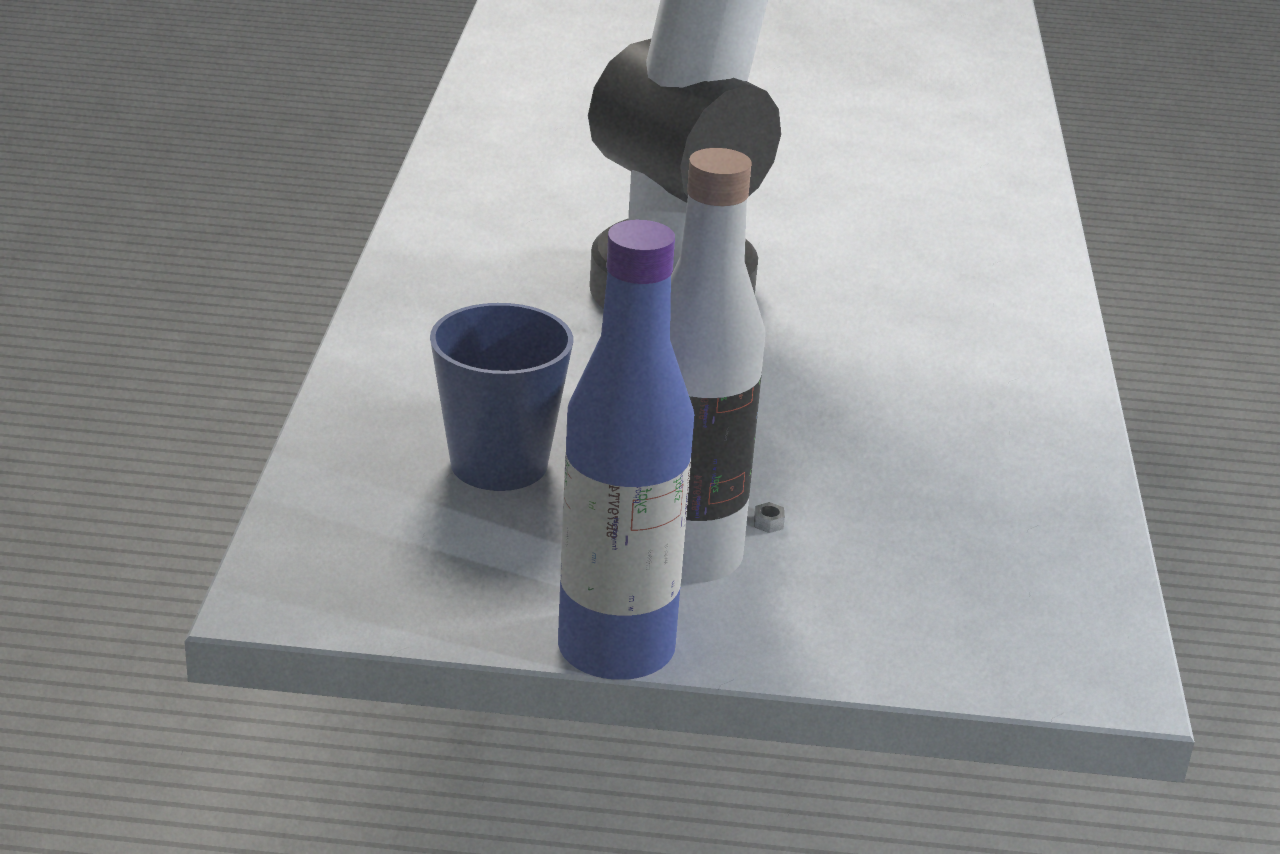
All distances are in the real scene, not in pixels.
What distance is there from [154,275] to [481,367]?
1656 mm

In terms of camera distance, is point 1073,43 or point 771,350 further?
point 1073,43

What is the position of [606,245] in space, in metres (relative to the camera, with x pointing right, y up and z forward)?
(-0.022, 0.119, 1.325)

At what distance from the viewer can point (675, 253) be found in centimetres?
129.4

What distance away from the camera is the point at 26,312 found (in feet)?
8.551

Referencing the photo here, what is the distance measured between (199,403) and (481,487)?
1.379 m

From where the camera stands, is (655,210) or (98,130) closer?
(655,210)

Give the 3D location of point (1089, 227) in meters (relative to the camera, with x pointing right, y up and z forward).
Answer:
(0.665, 0.295, 2.992)

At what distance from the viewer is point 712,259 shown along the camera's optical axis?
3.241 ft

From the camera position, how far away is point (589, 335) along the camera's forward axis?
1294 mm

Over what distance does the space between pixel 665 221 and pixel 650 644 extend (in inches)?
14.69

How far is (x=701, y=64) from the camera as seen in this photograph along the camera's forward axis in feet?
4.048

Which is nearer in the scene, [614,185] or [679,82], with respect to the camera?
[679,82]

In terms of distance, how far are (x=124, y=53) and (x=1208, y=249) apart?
177.0 centimetres

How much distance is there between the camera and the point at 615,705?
1.009 metres

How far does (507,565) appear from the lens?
1.078 metres

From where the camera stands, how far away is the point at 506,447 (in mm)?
1118
